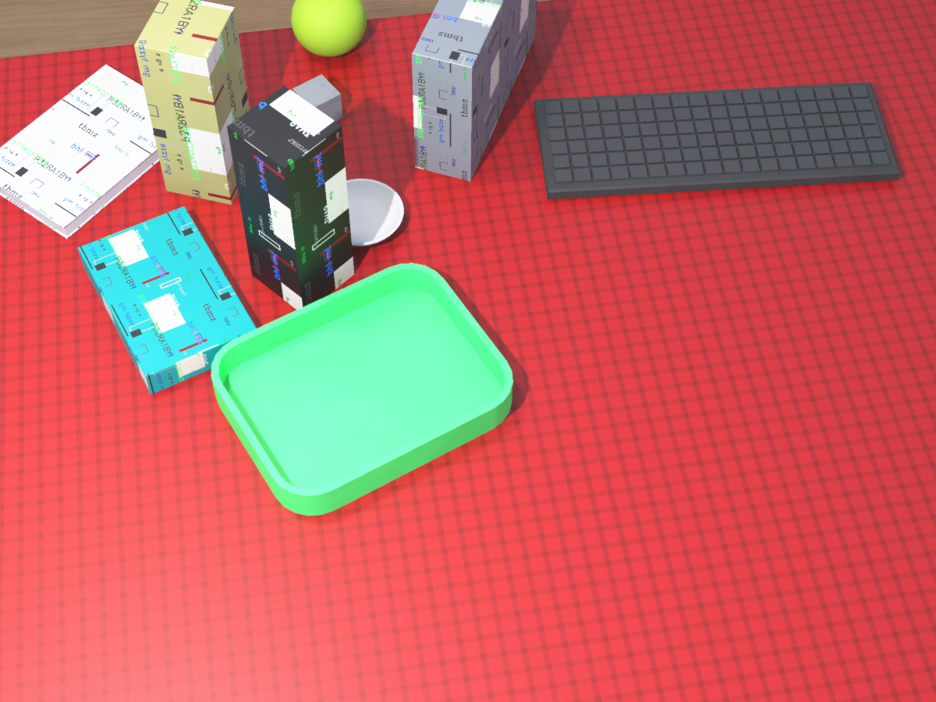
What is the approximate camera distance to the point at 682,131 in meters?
1.602

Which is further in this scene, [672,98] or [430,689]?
[672,98]

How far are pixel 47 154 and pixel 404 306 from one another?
406 mm

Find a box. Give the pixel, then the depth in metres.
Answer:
(466,79), 1.468 metres

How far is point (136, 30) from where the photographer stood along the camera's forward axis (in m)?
3.008

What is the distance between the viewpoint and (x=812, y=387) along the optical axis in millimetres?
1438

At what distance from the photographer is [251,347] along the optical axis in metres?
1.435

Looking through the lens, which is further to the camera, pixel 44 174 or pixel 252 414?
pixel 44 174

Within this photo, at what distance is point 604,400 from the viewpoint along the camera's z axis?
142.7 centimetres

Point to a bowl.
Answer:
(372, 211)

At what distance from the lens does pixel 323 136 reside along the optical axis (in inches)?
52.57

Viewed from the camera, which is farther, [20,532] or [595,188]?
[595,188]

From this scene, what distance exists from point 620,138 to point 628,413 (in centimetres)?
32.8

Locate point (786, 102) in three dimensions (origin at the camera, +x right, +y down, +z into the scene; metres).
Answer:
(0.333, -0.259, 1.631)

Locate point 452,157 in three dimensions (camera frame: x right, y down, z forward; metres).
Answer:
(-0.016, -0.194, 1.561)

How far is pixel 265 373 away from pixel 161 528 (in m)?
0.179

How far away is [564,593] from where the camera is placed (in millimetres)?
1313

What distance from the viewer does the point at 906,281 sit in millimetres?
1511

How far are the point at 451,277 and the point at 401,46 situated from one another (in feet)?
1.064
